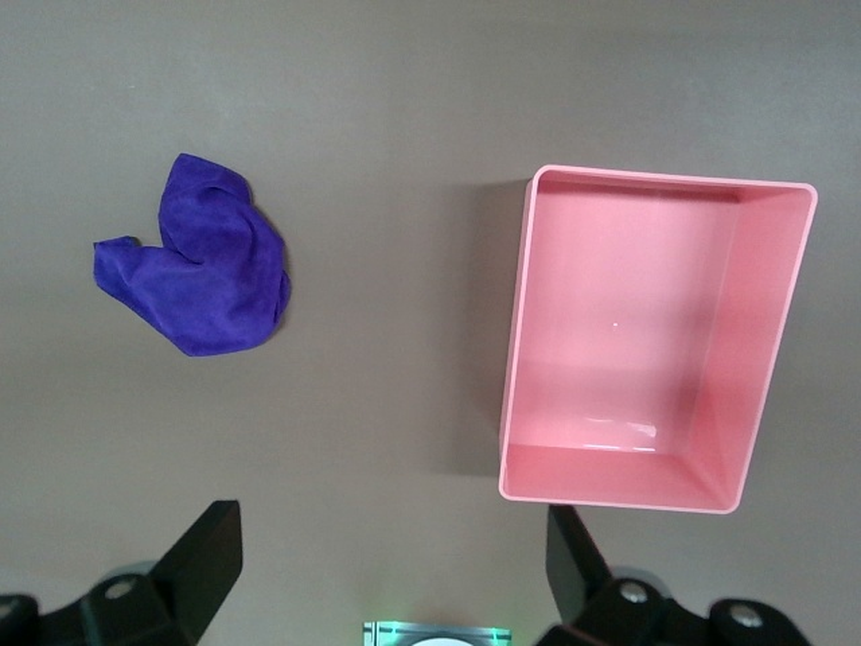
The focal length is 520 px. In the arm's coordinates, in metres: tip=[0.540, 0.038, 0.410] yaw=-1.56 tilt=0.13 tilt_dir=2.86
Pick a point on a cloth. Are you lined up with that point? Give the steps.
Cloth: pixel (213, 288)
Where the gripper would land: (434, 289)
Offset right in the image ≈ -0.225 m
Offset up in the image ≈ 0.009 m
Image right, in the arm's axes = (cos(yaw), sin(yaw)) = (cos(-1.56), sin(-1.56)) = (0.011, -1.000)
Image up, in the arm's axes = (-sin(yaw), cos(yaw)) = (1.000, 0.011)
Move = offset right · image right + offset up · image up = -0.225 · (0.011, -1.000) + 0.009 · (1.000, 0.011) = (0.007, 0.225) m
Goal = tip + move = (0.540, 0.038) + (0.007, 0.225) = (0.547, 0.263) m
Distance to move = √(0.007² + 0.225²) = 0.225 m
Lined up (within 0.02 m)? 0.225 ≥ 0.02, so no
